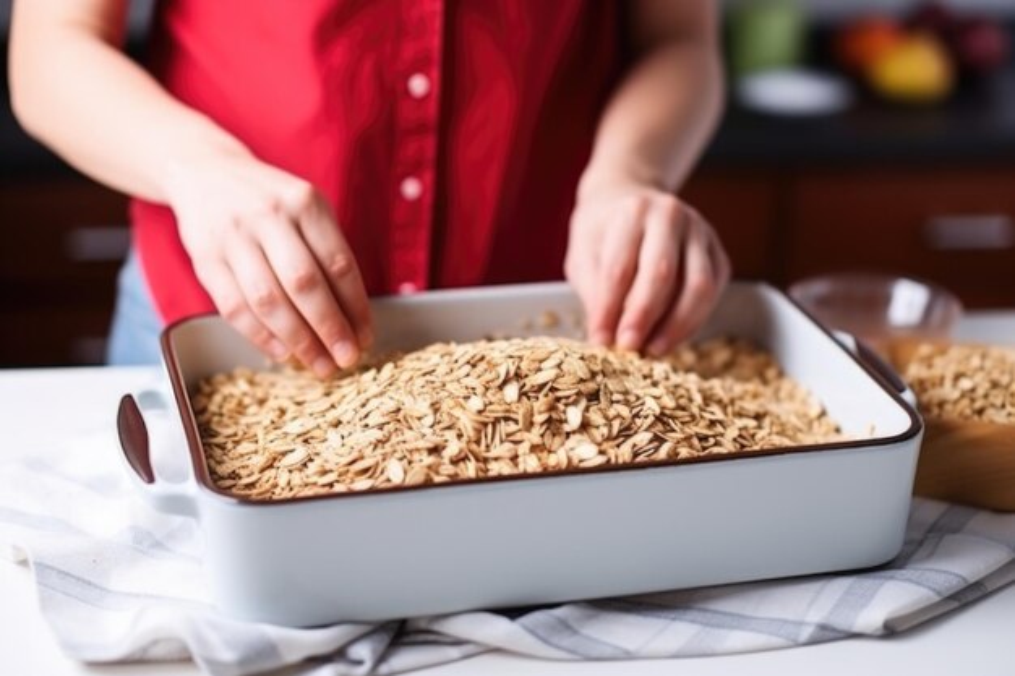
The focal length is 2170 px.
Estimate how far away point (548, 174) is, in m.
1.421
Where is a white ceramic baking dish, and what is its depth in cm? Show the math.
Position in the image: (547, 511)
Opposite edges: (158, 504), (910, 466)
Size in the image = √((910 - 158)² + (504 - 466)²) = 753 px
True size ≈ 36.2 cm
Depth = focal length · true size / size in the image = 2170 · 36.2 / 753 = 104.3 cm
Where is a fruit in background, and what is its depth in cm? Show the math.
Position in the image: (913, 72)
Opposite edges: (868, 78), (950, 65)
Size in the image = √((950 - 868)² + (78 - 65)²) = 83 px
True size ≈ 8.8 cm
Depth = focal length · true size / size in the image = 2170 · 8.8 / 83 = 230.1 cm
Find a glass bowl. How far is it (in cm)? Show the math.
Position in the image: (879, 305)
Opposite edges: (790, 294), (960, 315)
Size in the image = √((960 - 790)² + (315 - 294)²) = 171 px
True size ≈ 10.8 cm
Depth = focal length · true size / size in the image = 2170 · 10.8 / 171 = 137.1 cm
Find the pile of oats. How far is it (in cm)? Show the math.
Position in the image: (495, 415)
Opposite edges: (203, 435), (806, 396)
Size in the image = √((806 - 203)² + (435 - 396)²) = 604 px
True size ≈ 30.8 cm
Depth = focal length · true size / size in the image = 2170 · 30.8 / 604 = 110.7 cm
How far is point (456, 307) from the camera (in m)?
1.271
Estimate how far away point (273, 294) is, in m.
1.137
